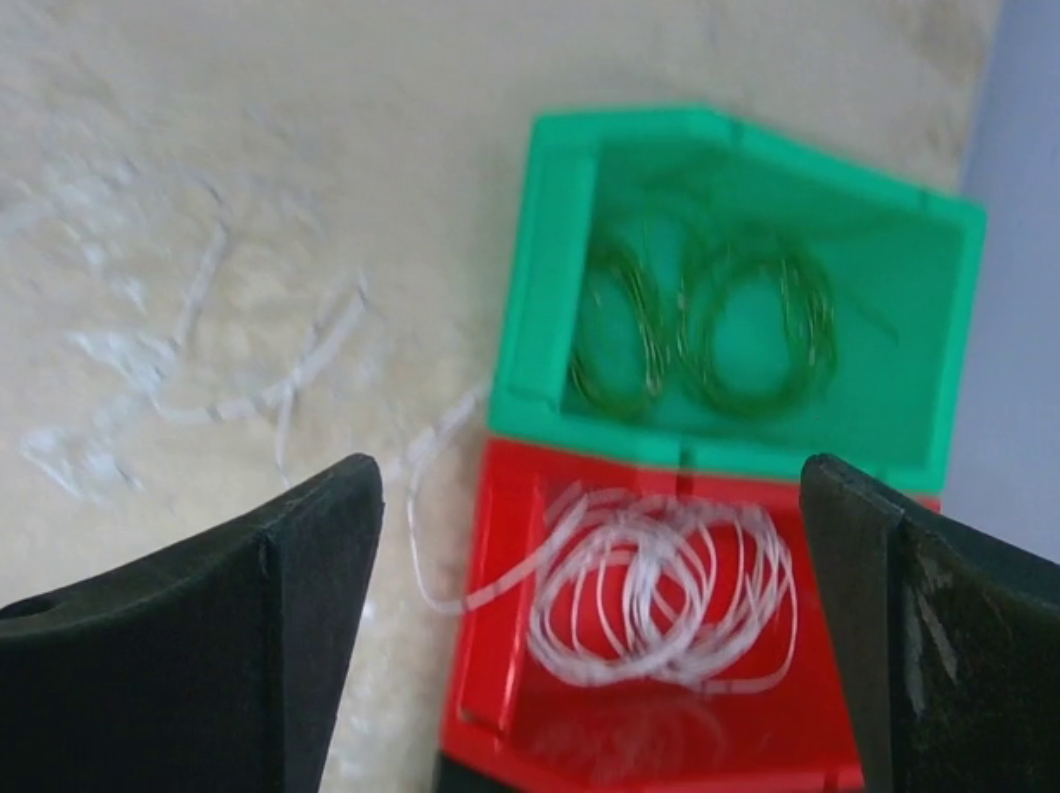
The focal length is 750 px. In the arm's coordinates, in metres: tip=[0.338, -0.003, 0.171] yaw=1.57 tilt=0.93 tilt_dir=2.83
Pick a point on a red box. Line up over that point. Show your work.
Red box: pixel (550, 736)
Spot straight below the gripper: (436, 418)
Gap right in the picture ≈ 0.036 m
Gap up in the picture ≈ -0.121 m
Picture right, in the arm's axes = (cos(yaw), sin(yaw)) = (cos(1.57), sin(1.57)) = (0.001, 1.000)
Picture up, in the arm's axes = (-sin(yaw), cos(yaw)) = (-1.000, 0.001)
Move = gap right × picture right + gap up × picture up = 0.036 × (0.001, 1.000) + (-0.121) × (-1.000, 0.001) = (0.121, 0.036) m
Target = tip + move = (0.338, -0.003) + (0.121, 0.036) = (0.459, 0.033) m
Distance to move = √(0.121² + 0.036²) = 0.126 m
Lined up before moving (within 0.02 m)? 0.126 ≥ 0.02, so no
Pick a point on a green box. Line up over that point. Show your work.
Green box: pixel (683, 170)
Spot straight below the gripper: (436, 418)
Gap right in the picture ≈ 0.084 m
Gap up in the picture ≈ 0.095 m
Picture right, in the arm's axes = (cos(yaw), sin(yaw)) = (cos(1.57), sin(1.57)) = (0.001, 1.000)
Picture up, in the arm's axes = (-sin(yaw), cos(yaw)) = (-1.000, 0.001)
Move = gap right × picture right + gap up × picture up = 0.084 × (0.001, 1.000) + 0.095 × (-1.000, 0.001) = (-0.095, 0.084) m
Target = tip + move = (0.338, -0.003) + (-0.095, 0.084) = (0.243, 0.081) m
Distance to move = √((-0.095)² + 0.084²) = 0.127 m
Lined up before moving (within 0.02 m)? 0.127 ≥ 0.02, so no
